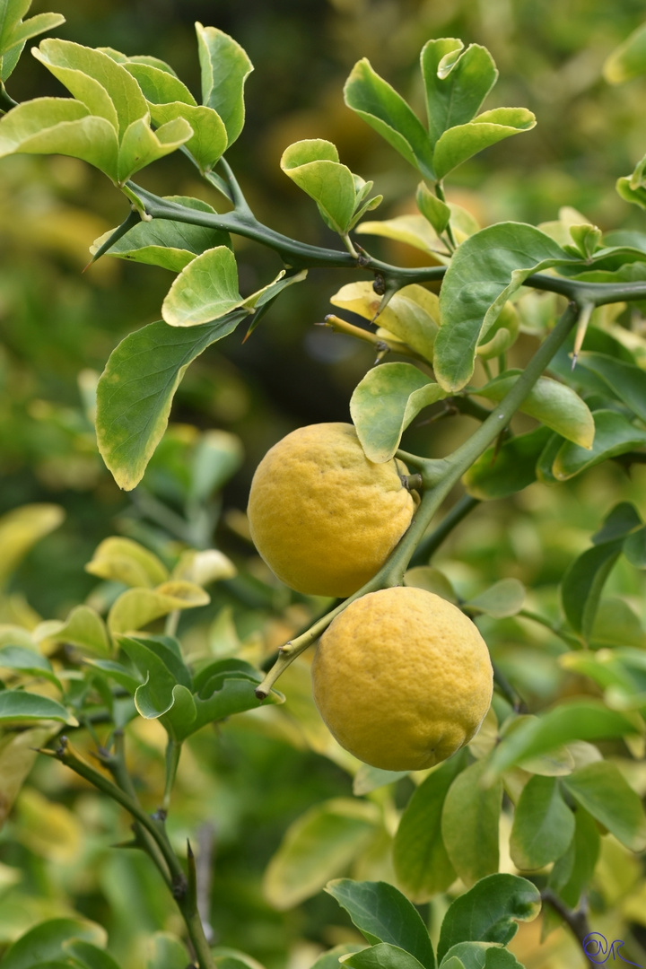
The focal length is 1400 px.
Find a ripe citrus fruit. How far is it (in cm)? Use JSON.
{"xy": [403, 679], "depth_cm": 29.2}
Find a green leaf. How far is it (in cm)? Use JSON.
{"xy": [146, 391], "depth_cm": 32.0}
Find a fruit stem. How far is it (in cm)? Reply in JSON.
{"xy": [436, 492], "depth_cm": 31.2}
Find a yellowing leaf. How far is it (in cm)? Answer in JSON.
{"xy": [153, 605], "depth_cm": 41.0}
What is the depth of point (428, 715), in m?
0.29
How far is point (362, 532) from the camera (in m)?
0.31
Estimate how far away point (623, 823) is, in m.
0.36
